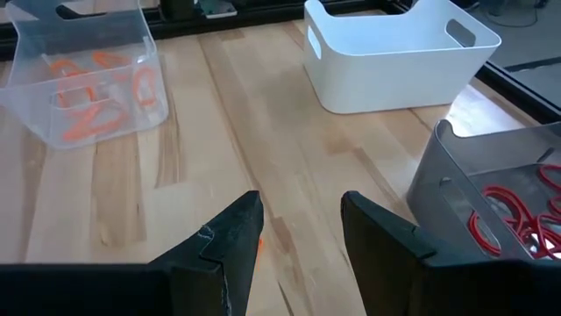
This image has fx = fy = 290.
Are my fingertips within 50 cm of the white basket @ <388, 62>? Return JSON. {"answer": true}
